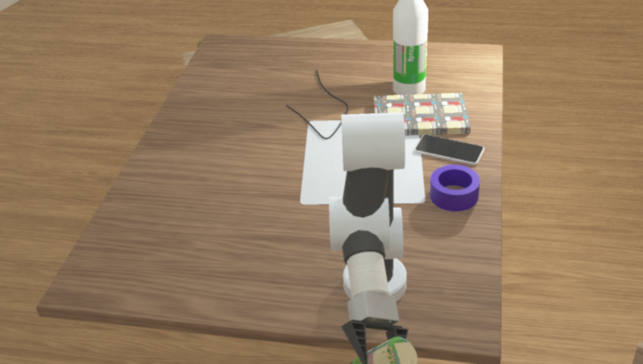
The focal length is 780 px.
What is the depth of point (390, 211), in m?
1.418
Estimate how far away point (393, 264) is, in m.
1.568
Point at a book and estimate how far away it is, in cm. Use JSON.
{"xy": [428, 112], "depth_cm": 201.7}
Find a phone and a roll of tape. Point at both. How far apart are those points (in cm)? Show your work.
Phone: at (450, 149), depth ≈ 190.5 cm
Roll of tape: at (453, 196), depth ≈ 171.2 cm
Gap in the image plane ≈ 11.3 cm
Depth gap = 190.5 - 171.2 = 19.3 cm
Straight-line distance = sqrt(gap in the image plane^2 + depth gap^2) = sqrt(11.3^2 + 19.3^2) = 22.4 cm
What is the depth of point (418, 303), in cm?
152.8
